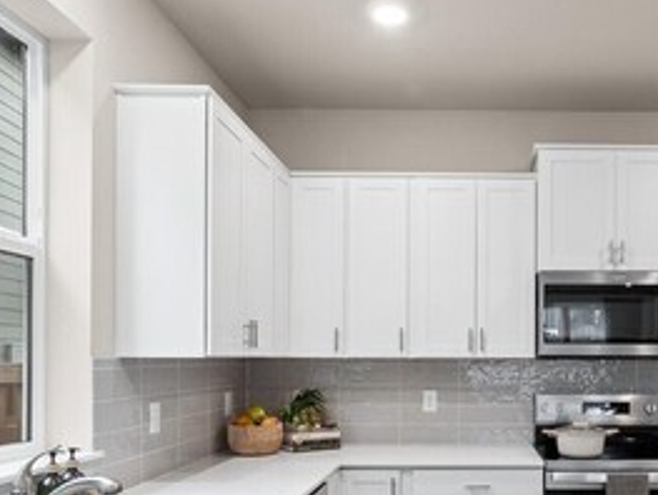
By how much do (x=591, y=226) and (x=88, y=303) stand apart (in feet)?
7.24

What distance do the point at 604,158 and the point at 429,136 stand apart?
1007mm

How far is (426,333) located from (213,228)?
1.35m

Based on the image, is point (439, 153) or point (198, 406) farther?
point (439, 153)

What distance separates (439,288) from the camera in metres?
3.75

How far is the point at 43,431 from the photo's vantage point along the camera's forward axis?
257cm

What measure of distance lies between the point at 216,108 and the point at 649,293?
2.08 m

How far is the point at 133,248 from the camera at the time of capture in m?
2.80

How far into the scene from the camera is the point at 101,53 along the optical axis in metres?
2.82

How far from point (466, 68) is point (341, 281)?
1157mm

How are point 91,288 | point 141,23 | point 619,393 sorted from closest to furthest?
point 91,288 < point 141,23 < point 619,393

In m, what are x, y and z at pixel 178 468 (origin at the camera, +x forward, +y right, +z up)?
(3.23, -0.59, -0.92)

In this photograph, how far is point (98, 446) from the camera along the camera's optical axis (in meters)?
2.64

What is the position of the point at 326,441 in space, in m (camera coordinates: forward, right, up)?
(3.77, 0.00, -0.96)

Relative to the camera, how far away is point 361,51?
3.54 m

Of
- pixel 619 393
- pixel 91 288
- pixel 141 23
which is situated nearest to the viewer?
pixel 91 288

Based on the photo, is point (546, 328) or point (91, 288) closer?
point (91, 288)

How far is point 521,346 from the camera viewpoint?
143 inches

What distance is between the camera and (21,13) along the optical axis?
2583 millimetres

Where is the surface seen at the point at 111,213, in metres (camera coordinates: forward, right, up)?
(2.82, -0.69, 0.09)

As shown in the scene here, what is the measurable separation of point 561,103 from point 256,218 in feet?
5.79

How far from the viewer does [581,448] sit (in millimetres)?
3315

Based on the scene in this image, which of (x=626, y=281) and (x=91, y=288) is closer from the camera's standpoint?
(x=91, y=288)
